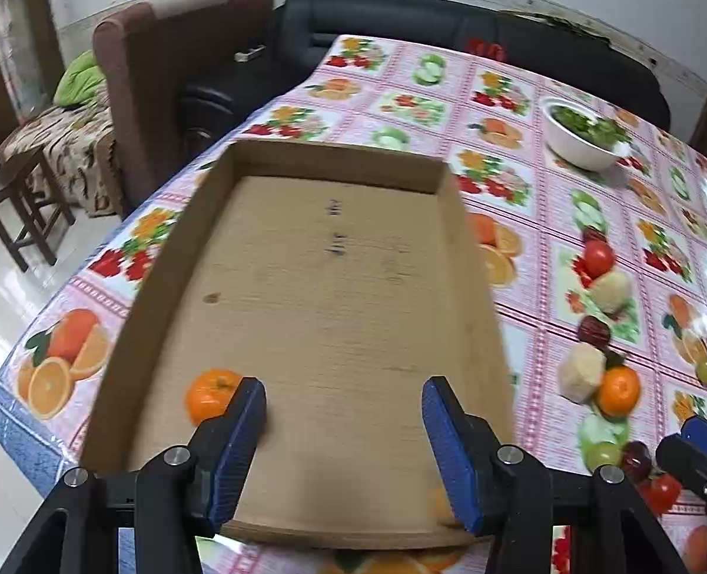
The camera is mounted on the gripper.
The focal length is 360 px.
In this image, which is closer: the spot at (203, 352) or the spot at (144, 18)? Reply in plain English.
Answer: It looks like the spot at (203, 352) is nearer.
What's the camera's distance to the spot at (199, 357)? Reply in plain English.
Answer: Estimated at 203 mm.
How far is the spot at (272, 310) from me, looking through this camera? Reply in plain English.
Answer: 231 mm from the camera.
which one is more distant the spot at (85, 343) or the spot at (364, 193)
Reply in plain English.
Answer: The spot at (364, 193) sits farther back.
